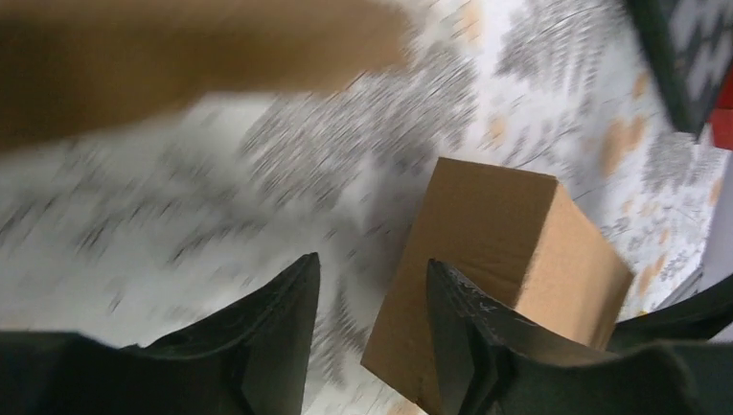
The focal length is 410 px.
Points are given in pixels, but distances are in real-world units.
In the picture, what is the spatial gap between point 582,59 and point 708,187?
410 millimetres

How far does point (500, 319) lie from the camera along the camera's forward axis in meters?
0.087

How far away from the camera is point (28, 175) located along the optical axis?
0.109 meters

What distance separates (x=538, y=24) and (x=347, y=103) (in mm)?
131

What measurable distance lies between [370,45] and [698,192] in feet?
1.755

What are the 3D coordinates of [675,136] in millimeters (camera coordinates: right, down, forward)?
(304, -70, 393)

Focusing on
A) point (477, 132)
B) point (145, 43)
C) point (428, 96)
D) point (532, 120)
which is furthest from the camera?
point (532, 120)

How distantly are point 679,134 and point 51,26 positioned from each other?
0.491m

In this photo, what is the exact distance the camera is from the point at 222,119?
13.4 cm

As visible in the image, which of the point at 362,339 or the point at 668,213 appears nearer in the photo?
the point at 362,339

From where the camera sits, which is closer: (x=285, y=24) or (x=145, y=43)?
(x=145, y=43)

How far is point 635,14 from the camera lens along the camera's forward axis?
0.893ft

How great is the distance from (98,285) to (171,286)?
20 mm

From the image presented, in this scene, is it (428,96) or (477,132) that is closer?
(428,96)

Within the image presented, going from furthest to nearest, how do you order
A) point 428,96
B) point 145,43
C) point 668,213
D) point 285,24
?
point 668,213
point 428,96
point 285,24
point 145,43

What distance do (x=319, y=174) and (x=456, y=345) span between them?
0.294ft

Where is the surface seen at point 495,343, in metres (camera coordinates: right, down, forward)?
(0.023, 0.024, 0.072)

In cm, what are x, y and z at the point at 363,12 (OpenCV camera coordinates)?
(-0.1, -7.3, 15.6)

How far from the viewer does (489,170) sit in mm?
160

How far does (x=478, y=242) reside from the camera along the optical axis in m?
0.155

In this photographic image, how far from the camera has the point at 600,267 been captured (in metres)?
0.193

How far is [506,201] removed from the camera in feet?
0.503

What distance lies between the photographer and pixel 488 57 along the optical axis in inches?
7.98
